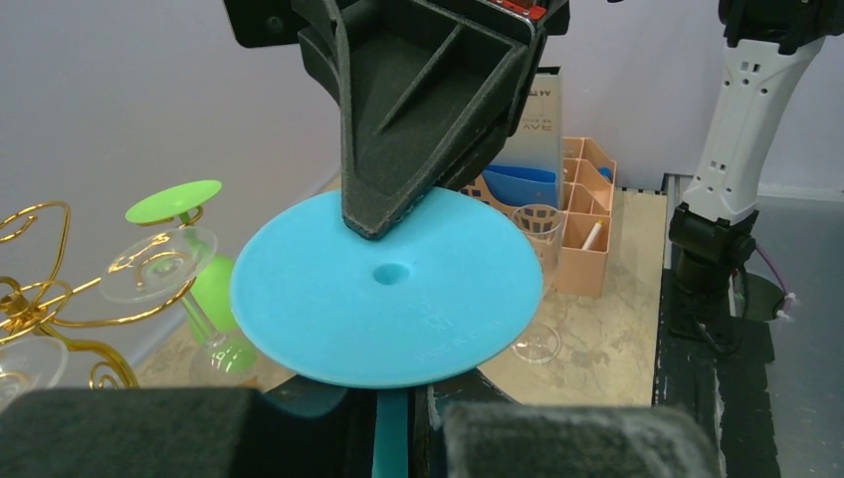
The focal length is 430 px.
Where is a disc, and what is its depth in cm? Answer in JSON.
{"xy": [388, 313], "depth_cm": 9.6}
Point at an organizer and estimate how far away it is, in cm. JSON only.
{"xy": [587, 191], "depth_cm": 69.8}
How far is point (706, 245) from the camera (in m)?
0.513
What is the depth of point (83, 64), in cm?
56.2
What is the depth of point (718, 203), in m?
0.483
